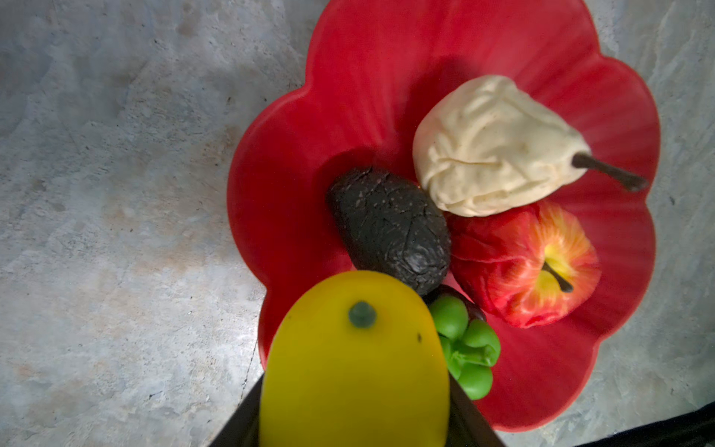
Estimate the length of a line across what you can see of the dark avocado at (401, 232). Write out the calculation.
Actual size ≈ 7.7 cm
Opposite edges: (326, 199), (450, 253)
Size in the image = √((450 − 326)² + (253 − 199)²) = 135 px
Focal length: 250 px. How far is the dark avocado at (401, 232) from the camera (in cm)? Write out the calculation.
Distance = focal length × actual size / size in the image = 250 × 7.7 / 135 = 14.3 cm
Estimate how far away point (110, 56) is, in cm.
14.1
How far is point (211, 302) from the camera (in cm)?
16.5
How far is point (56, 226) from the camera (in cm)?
14.6
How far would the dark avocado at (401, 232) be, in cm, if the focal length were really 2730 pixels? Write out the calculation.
Distance = focal length × actual size / size in the image = 2730 × 7.7 / 135 = 155.7 cm
